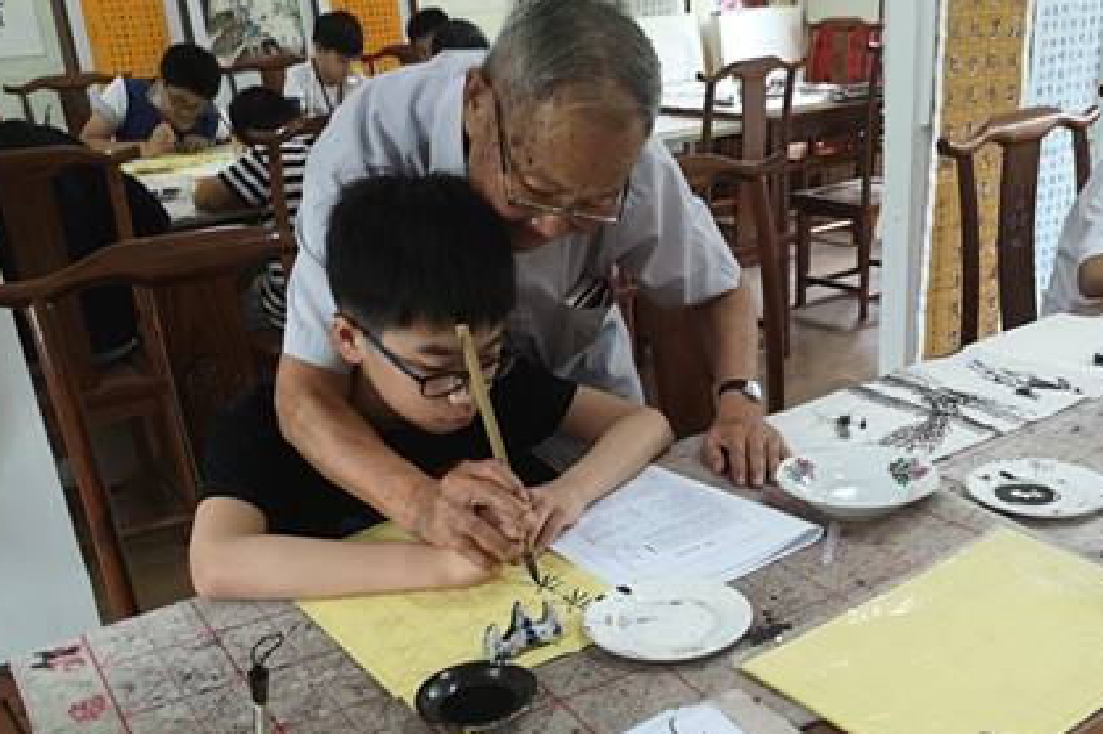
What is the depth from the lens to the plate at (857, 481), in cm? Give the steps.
Edge pixels: (775, 481), (940, 481)
Actual size across the line of sight ~ 18.2 cm
Apparent size = 940 - 775 = 165 px
Focal length ~ 1230 px
Depth = focal length * actual size / apparent size = 1230 * 18.2 / 165 = 135.7 cm
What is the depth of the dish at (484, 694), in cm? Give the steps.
Edge pixels: (414, 705), (538, 689)
Actual size across the line of sight ~ 10.2 cm
Apparent size = sqrt((538 - 414)**2 + (705 - 689)**2) = 125 px
Depth = focal length * actual size / apparent size = 1230 * 10.2 / 125 = 100.4 cm
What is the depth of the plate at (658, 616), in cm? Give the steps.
Edge pixels: (583, 618), (753, 618)
Actual size across the line of sight ~ 15.2 cm
Apparent size = 753 - 583 = 170 px
Depth = focal length * actual size / apparent size = 1230 * 15.2 / 170 = 110.0 cm
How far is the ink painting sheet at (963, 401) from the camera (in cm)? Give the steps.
Edge pixels: (792, 453), (1064, 369)
Actual size across the line of sight ~ 38.2 cm
Apparent size = sqrt((1064 - 792)**2 + (453 - 369)**2) = 285 px
Depth = focal length * actual size / apparent size = 1230 * 38.2 / 285 = 164.9 cm
